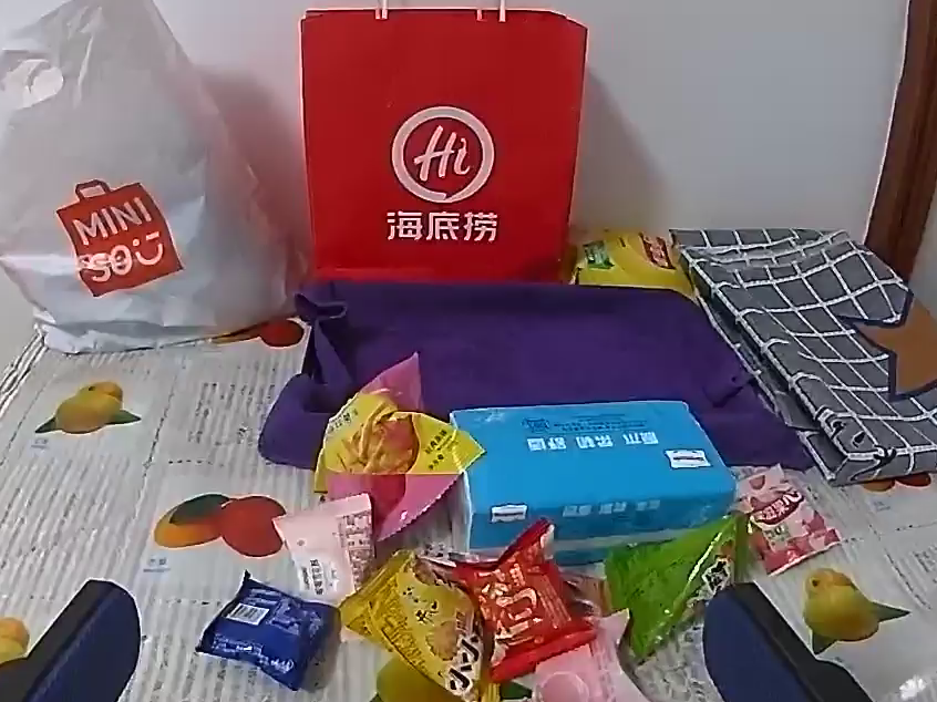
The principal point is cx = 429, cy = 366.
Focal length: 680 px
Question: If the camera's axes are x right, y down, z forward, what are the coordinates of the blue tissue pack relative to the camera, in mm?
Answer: (90, 42, 357)

